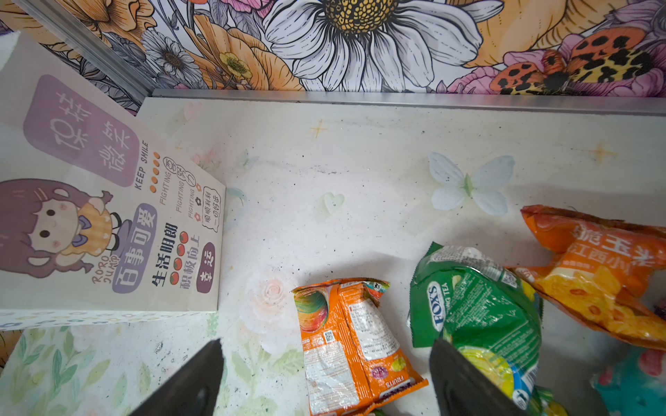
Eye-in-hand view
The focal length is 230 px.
If the gripper ignored the item closer to the image's top edge, which of the green packet at (472, 304) or the orange packet at (359, 371) would it pick? Return JSON.
Answer:
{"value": "the orange packet"}
A vertical line sweeps across the photo from left to right. Which does it reach last, the orange packet at (359, 371) or the green packet at (472, 304)? Return JSON.
Answer:
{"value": "the green packet"}
Suppose this picture is shown in a mirrored, selfie-style preview. Does the green packet at (472, 304) appear on the right or left side of the orange packet at (359, 371)? Return JSON.
Answer:
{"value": "left"}
